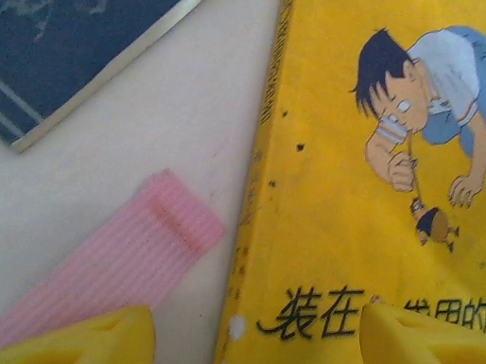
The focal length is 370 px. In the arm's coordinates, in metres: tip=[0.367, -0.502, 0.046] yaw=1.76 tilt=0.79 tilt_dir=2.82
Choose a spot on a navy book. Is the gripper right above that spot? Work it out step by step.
Navy book: at (43, 30)
Spot straight below the gripper: (249, 319)
Gap right in the image ≈ -0.055 m
Gap up in the image ≈ 0.069 m
Image right, in the arm's axes = (cos(yaw), sin(yaw)) = (cos(1.76), sin(1.76)) = (-0.188, 0.982)
Image up, in the arm's axes = (-sin(yaw), cos(yaw)) = (-0.982, -0.188)
Move = gap right × image right + gap up × image up = -0.055 × (-0.188, 0.982) + 0.069 × (-0.982, -0.188) = (-0.057, -0.067) m
Goal = tip + move = (0.367, -0.502) + (-0.057, -0.067) = (0.310, -0.569) m
Length of the move = √((-0.057)² + (-0.067)²) = 0.088 m
Lined up (within 0.02 m)? 0.088 ≥ 0.02, so no
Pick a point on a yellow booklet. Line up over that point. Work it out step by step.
Yellow booklet: at (400, 185)
Spot straight below the gripper: (249, 319)
Gap right in the image ≈ 0.055 m
Gap up in the image ≈ 0.039 m
Image right, in the arm's axes = (cos(yaw), sin(yaw)) = (cos(1.76), sin(1.76)) = (-0.188, 0.982)
Image up, in the arm's axes = (-sin(yaw), cos(yaw)) = (-0.982, -0.188)
Move = gap right × image right + gap up × image up = 0.055 × (-0.188, 0.982) + 0.039 × (-0.982, -0.188) = (-0.049, 0.047) m
Goal = tip + move = (0.367, -0.502) + (-0.049, 0.047) = (0.318, -0.455) m
Length of the move = √((-0.049)² + 0.047²) = 0.068 m
Lined up to begin with (within 0.02 m)? 0.068 ≥ 0.02, so no
